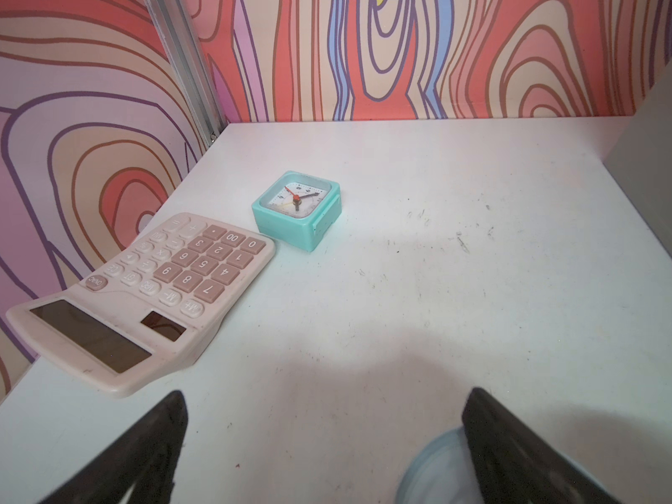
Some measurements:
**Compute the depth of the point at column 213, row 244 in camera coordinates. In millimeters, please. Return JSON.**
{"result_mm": 238}

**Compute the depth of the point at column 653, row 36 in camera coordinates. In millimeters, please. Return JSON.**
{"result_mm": 320}

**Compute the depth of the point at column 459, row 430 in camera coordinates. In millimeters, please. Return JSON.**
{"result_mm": 154}

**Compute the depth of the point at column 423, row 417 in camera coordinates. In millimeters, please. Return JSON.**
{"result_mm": 160}

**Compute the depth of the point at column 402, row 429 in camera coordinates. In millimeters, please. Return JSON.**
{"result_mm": 157}

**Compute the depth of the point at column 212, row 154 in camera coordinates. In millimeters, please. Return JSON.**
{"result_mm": 368}

